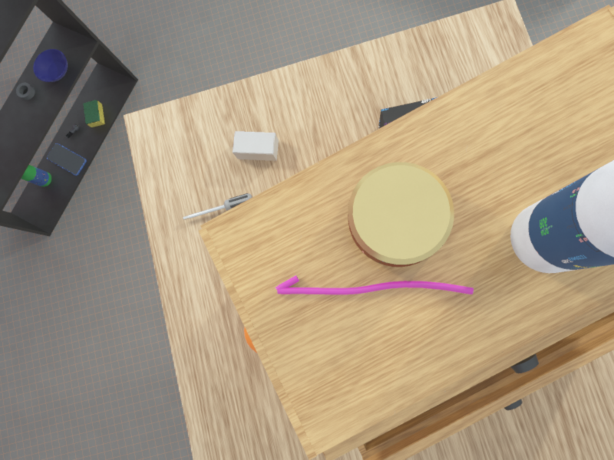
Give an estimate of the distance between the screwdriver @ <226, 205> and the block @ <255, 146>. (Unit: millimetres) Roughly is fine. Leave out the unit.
110
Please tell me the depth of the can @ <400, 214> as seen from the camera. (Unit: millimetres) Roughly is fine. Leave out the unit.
361
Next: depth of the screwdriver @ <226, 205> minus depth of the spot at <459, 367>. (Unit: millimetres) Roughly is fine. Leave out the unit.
372
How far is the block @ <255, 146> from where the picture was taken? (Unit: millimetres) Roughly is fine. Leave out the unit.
736
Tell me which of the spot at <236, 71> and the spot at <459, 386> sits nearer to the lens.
spot at <459, 386>
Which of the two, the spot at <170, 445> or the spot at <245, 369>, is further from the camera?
spot at <170, 445>
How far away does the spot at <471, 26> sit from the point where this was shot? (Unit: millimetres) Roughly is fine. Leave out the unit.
768
